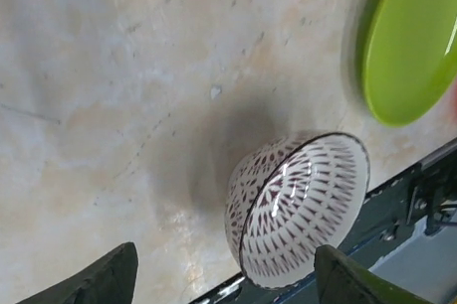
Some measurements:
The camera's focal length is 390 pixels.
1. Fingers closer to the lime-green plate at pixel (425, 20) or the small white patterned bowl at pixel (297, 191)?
small white patterned bowl
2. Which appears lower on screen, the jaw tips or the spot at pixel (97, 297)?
the spot at pixel (97, 297)
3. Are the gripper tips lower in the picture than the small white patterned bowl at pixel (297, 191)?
yes
